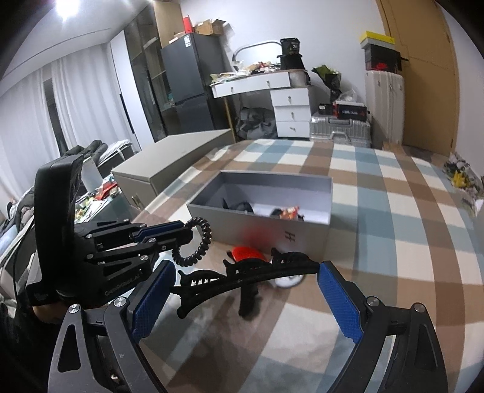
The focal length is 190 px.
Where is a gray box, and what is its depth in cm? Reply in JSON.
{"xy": [143, 176], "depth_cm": 43.9}
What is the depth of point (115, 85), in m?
1.966
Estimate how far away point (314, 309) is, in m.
0.166
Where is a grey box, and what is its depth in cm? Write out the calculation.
Pixel: (268, 191)
Opposite edges: (191, 199), (330, 219)
Apparent size = sqrt((330 - 191)^2 + (219 - 199)^2) = 140 px
True size: about 20.5 cm
Distance = focal length * true size / apparent size = 190 * 20.5 / 140 = 27.8 cm
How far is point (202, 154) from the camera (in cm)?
54.5
